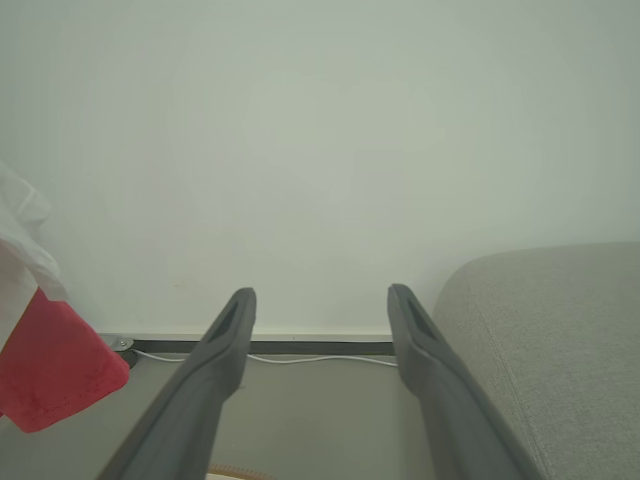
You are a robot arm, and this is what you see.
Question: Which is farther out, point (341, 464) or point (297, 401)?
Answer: point (297, 401)

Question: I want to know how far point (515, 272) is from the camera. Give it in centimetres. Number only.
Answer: 42.3

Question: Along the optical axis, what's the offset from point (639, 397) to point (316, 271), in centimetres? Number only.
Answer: 50.1

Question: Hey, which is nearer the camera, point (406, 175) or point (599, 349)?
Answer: point (599, 349)

